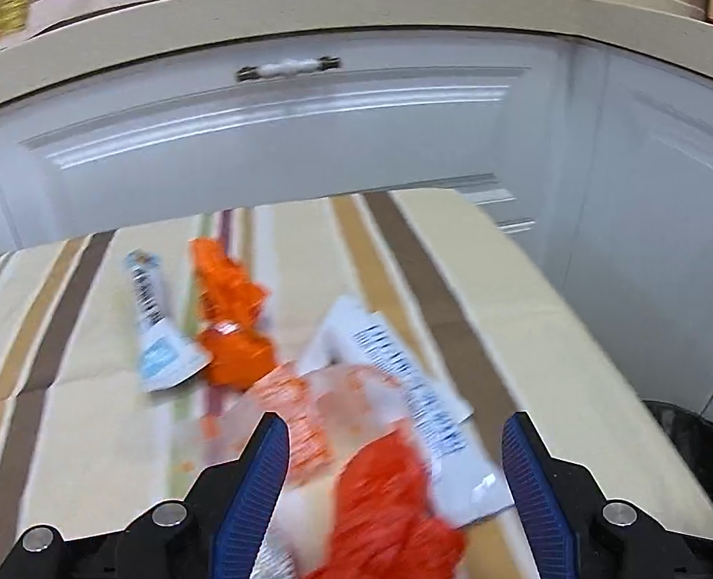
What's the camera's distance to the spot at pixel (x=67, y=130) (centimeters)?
about 45.1 cm
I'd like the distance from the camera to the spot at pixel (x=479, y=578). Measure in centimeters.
about 16.5 cm
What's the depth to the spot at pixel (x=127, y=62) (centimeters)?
about 42.9 cm
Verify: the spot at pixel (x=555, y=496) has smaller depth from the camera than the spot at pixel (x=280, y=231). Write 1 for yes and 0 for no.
1
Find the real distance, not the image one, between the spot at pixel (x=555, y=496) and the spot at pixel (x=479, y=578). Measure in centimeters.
about 11.8 cm
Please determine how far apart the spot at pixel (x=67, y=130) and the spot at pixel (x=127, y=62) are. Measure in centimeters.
about 10.7 cm
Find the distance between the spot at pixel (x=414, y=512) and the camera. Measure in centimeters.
about 15.5 cm
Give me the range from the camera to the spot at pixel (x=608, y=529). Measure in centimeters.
about 6.6 cm
